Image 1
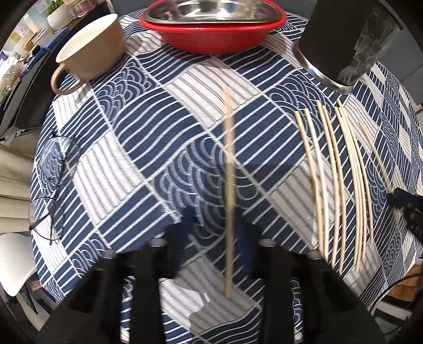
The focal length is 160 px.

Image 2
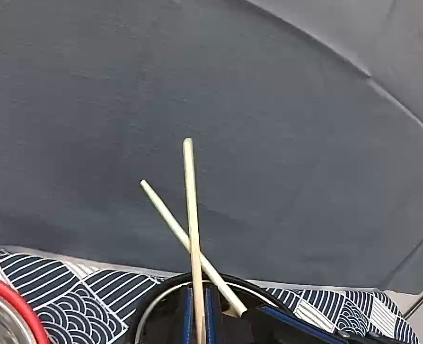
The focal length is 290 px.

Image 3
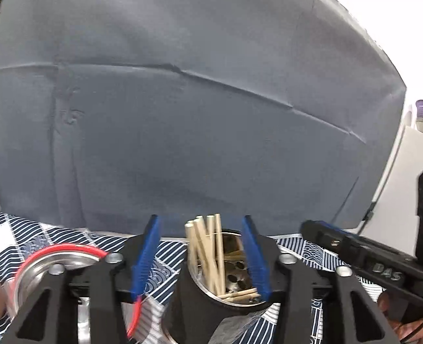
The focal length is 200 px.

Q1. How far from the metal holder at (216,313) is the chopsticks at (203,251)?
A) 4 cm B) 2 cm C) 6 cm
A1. C)

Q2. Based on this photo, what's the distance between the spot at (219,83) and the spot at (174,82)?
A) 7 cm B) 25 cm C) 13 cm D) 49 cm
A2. A)

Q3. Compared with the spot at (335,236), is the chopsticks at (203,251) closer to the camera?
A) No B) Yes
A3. A)

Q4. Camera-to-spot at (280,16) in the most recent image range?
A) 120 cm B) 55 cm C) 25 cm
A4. C)

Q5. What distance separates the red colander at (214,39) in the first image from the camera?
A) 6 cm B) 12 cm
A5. B)

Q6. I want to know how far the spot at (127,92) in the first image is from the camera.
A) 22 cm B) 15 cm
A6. B)

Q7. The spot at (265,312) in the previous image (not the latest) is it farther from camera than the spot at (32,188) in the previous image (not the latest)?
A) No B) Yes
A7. A)

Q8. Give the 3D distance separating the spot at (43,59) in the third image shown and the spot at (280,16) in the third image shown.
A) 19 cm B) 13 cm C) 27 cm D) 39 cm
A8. D)

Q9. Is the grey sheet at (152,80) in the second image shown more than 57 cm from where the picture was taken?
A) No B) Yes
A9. A)

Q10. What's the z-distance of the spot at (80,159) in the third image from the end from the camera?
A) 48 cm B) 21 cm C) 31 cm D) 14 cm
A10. D)

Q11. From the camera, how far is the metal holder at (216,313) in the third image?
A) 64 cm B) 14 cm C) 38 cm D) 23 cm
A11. B)

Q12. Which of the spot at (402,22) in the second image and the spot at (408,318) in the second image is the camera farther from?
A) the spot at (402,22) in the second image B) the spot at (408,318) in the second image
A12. B)

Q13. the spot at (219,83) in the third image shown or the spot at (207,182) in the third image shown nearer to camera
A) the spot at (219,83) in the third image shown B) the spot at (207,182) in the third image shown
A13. A)

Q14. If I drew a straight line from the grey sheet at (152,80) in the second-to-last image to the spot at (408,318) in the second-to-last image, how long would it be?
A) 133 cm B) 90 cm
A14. B)

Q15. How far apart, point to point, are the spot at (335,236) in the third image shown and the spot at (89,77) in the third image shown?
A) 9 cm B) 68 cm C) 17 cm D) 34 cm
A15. D)

